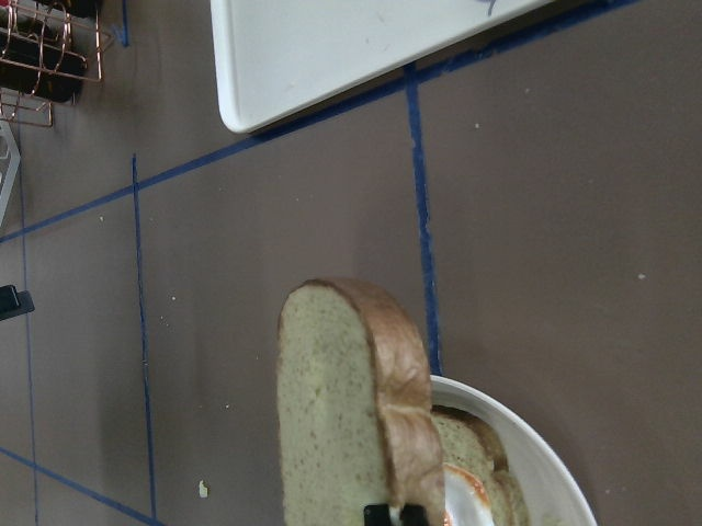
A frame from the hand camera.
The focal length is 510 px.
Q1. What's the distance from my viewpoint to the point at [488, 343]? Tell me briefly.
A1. 0.321 m, roughly.

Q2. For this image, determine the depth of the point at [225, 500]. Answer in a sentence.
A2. The depth is 0.507 m.

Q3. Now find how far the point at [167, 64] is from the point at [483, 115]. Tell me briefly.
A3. Roughly 0.400 m.

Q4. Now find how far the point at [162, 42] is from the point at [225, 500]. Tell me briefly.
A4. Best guess: 0.499 m.

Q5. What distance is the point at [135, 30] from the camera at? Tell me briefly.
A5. About 0.614 m from the camera.

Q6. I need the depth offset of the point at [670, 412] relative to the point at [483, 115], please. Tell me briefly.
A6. Just about -0.064 m.

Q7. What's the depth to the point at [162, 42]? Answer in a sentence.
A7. The camera is 0.573 m from the point at [162, 42].

